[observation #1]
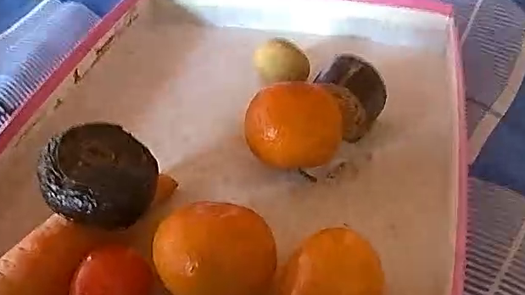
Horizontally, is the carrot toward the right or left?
Left.
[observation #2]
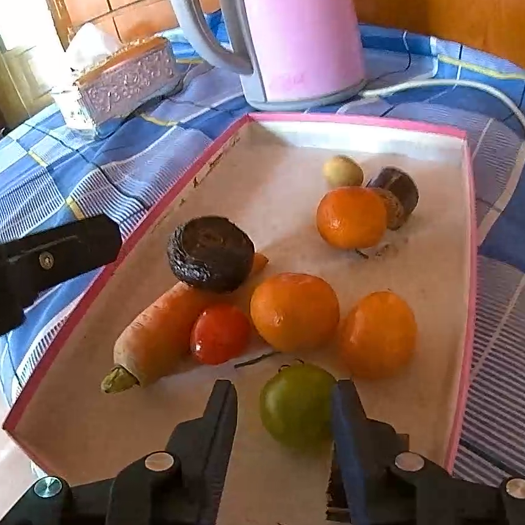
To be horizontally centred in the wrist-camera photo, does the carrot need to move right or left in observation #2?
Right.
